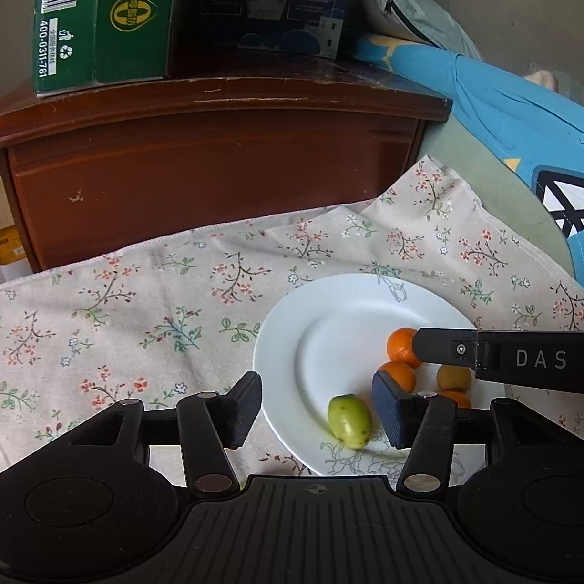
Width-wise, the green fruit at <348, 413> comes in at 2.7 cm.
Along the camera's viewing axis, the cardboard box at <287, 8> is 38.6 cm out.
